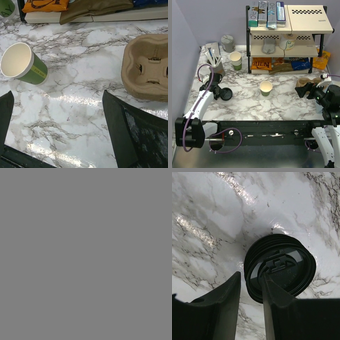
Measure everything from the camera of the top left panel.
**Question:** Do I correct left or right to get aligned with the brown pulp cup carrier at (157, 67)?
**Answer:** right

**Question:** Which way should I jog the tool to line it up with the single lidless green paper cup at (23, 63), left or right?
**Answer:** left

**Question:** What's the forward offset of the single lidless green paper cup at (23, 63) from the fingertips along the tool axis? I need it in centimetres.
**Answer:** 17.5

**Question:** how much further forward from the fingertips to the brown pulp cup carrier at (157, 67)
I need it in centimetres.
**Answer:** 11.3

